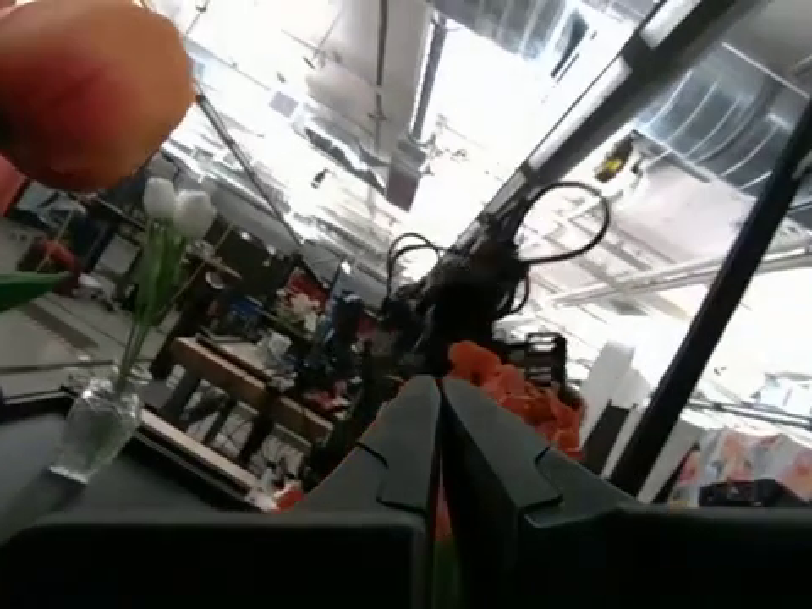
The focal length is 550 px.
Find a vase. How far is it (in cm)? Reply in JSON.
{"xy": [105, 413], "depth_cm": 58.1}
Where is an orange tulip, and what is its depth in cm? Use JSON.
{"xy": [68, 68], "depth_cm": 10.6}
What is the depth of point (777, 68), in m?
2.266
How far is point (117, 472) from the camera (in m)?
0.650
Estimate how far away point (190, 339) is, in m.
1.888
